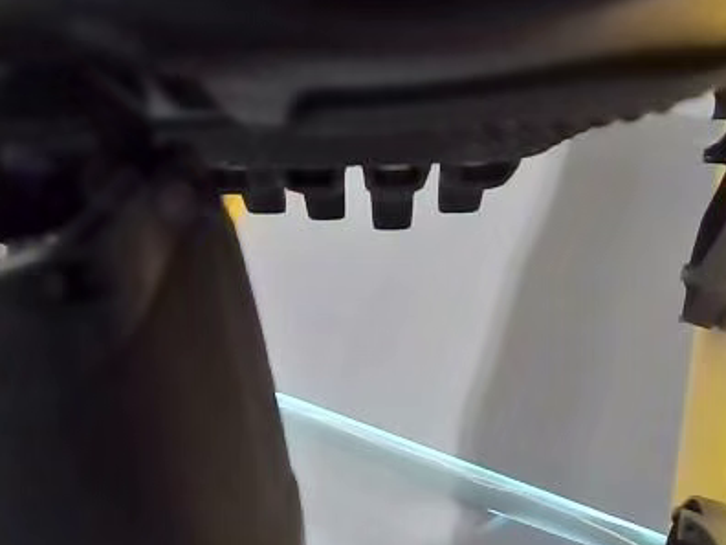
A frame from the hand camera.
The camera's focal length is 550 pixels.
<question>What is the distance between the camera and the plastic housing at pixel 59,430 (centimeters)? No need to be exact.</question>
<answer>4</answer>
<question>Give an estimate of the distance between point 277,461 and the plastic housing at pixel 59,430. Answer in centimeters. No need to be exact.</question>
<answer>3</answer>
<question>Give me the direct distance from point 158,408 to point 178,85. Answer in centimeters. No need to be exact.</question>
<answer>3</answer>
<question>From where this photo was taken, how far away is point 85,155 (centimeters)? No need to be exact.</question>
<answer>5</answer>
<question>Tell me the distance between the camera and point 277,461. Answer in centimeters. No need to be exact.</question>
<answer>6</answer>
